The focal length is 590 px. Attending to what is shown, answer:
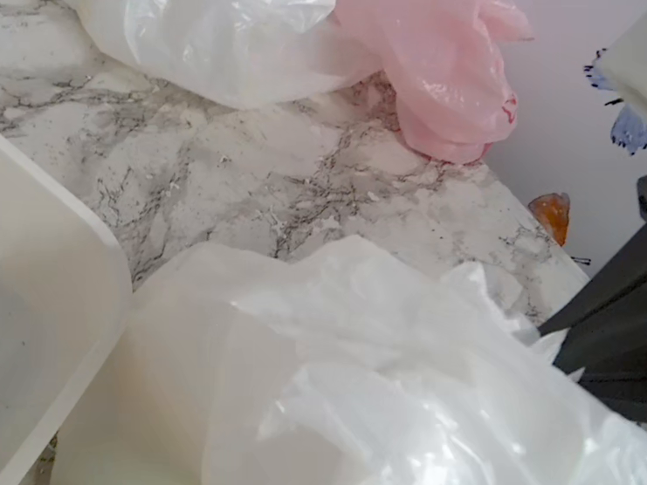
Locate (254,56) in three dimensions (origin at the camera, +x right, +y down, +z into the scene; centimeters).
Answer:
(-5.6, -13.2, 45.7)

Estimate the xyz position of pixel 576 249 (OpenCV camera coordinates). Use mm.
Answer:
(301, 12, 809)

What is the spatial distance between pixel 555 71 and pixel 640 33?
2.035 ft

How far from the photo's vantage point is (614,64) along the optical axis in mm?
178

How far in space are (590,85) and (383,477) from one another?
0.728 m

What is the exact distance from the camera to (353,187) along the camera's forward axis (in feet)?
1.840

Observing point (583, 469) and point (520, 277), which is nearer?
point (583, 469)

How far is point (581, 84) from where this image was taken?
0.749m

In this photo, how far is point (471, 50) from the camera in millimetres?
547

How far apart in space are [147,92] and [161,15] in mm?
62

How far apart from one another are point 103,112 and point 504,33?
340 millimetres

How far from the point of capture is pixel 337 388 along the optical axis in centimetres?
11.1

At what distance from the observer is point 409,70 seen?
22.44 inches

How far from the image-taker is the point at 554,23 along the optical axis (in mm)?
744

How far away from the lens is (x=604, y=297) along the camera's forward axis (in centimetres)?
21.8

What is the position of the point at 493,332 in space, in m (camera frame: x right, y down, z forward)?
(0.038, 0.021, 0.149)

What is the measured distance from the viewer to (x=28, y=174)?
0.902 ft

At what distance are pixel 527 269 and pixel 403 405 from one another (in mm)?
569

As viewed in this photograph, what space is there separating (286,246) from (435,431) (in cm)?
35.3
